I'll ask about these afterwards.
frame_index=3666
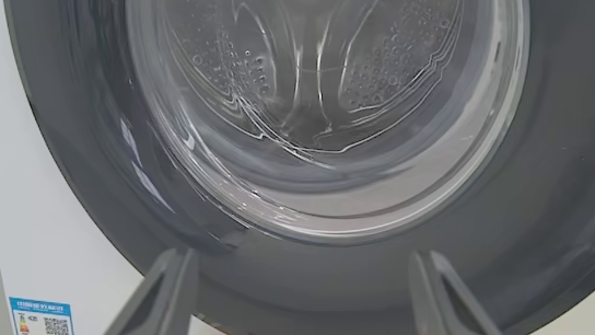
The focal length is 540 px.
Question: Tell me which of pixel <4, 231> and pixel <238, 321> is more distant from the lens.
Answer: pixel <4, 231>

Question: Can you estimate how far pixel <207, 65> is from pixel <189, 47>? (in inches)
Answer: approx. 0.8 inches

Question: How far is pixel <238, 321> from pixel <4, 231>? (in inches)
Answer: approx. 10.2 inches

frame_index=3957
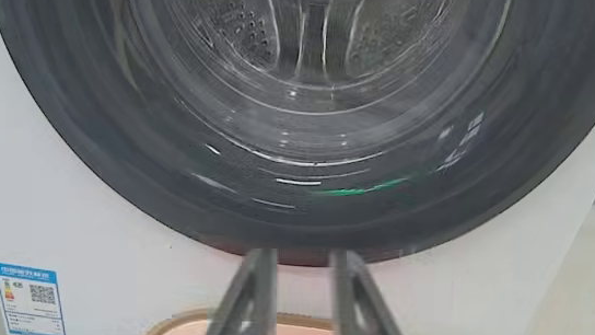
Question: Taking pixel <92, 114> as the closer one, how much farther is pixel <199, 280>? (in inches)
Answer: approx. 4.2 inches

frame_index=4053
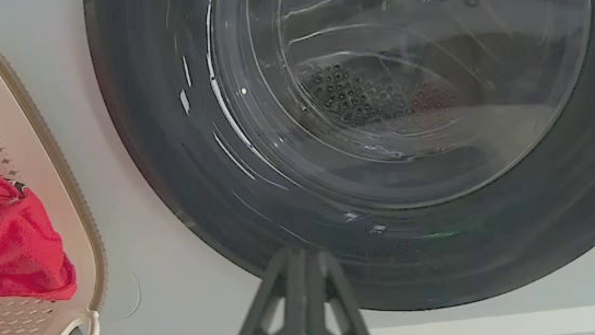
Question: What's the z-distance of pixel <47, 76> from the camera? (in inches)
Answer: approx. 18.7 inches

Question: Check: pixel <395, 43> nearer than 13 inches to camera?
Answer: no

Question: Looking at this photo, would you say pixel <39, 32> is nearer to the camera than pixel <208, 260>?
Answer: yes

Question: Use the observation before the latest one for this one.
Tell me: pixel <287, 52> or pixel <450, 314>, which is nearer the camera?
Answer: pixel <287, 52>

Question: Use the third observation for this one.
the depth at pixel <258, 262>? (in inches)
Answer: approx. 18.6 inches

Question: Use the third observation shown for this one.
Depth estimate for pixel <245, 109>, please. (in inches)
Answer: approx. 18.9 inches

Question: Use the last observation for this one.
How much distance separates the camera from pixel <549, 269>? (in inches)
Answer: approx. 17.0 inches

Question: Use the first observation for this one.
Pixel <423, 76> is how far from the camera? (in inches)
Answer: approx. 18.1 inches

